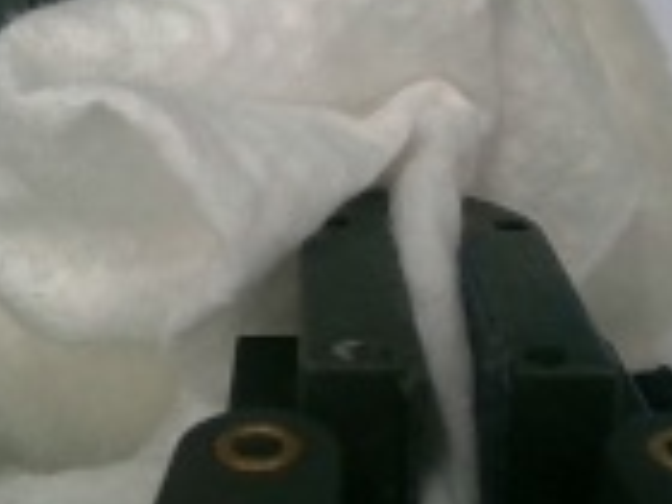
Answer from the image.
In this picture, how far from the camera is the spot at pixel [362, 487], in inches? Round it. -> 3 inches
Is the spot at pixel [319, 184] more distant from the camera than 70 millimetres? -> yes
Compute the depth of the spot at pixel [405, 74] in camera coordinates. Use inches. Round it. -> 4 inches
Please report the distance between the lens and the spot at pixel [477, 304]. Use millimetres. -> 86 millimetres
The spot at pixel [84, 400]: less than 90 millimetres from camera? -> no
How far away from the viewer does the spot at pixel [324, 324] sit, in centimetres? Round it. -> 8 centimetres
